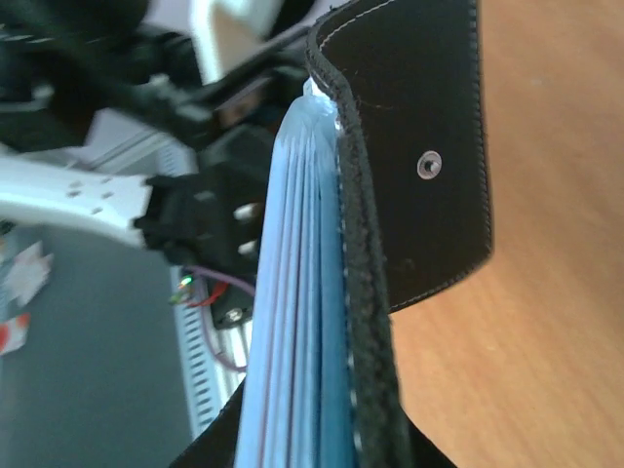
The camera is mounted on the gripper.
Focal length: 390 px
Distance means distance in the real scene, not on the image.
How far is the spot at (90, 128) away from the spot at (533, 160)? Estimated: 0.420 m.
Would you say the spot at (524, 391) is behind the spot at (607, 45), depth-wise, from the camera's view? no
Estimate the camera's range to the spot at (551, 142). Approximately 0.415 m.
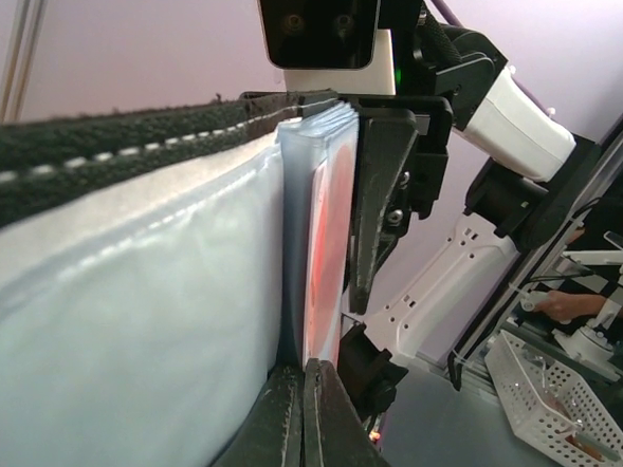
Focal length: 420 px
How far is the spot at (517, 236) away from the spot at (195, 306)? Estimated: 0.457 m.
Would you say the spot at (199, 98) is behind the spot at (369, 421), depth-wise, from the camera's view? yes
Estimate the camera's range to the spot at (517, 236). Approximately 0.452 m.
